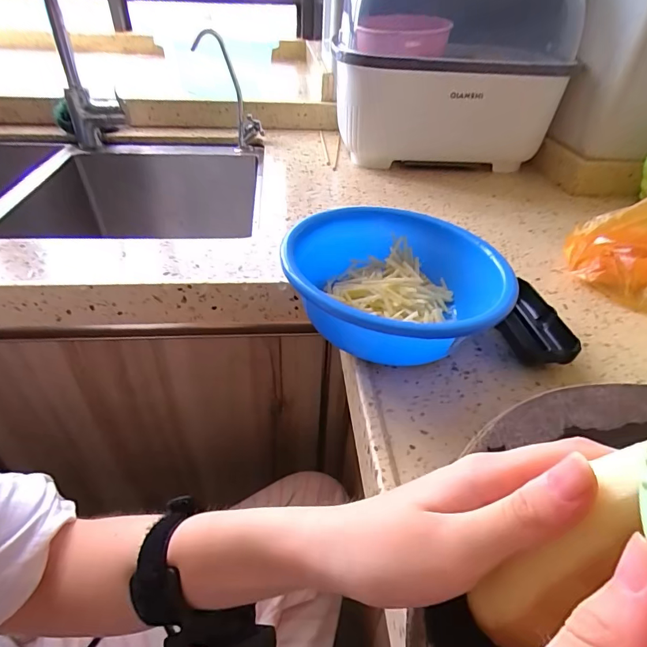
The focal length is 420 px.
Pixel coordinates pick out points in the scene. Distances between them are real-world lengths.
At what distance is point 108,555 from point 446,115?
0.73 m

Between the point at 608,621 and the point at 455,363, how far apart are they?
10.64 inches

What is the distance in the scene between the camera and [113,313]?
1.470 feet

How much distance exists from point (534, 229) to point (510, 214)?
51 millimetres

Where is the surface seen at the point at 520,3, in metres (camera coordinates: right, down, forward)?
(0.347, -0.564, 0.741)

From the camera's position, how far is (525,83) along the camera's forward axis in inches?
24.65

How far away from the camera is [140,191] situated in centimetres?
83.4

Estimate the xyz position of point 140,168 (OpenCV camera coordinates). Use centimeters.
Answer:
(-35.6, -30.2, 82.0)

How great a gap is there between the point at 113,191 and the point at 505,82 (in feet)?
2.35

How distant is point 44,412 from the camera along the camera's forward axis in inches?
22.53

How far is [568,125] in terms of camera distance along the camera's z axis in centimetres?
70.3

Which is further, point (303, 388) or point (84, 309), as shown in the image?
point (303, 388)

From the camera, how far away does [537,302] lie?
407 millimetres

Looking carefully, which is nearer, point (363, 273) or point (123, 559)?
point (123, 559)

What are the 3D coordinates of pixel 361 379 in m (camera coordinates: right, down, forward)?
(0.031, 0.045, 0.340)

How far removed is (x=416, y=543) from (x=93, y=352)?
0.49 meters

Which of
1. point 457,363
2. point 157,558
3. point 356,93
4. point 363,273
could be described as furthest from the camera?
point 356,93

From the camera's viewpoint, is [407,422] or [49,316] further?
[49,316]

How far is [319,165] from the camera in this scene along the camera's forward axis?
0.74 m

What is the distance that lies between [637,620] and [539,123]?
0.79m

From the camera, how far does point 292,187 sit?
65.3cm

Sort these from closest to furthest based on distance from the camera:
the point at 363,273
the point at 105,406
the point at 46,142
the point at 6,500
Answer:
the point at 6,500 < the point at 363,273 < the point at 105,406 < the point at 46,142

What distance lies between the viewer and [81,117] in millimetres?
774
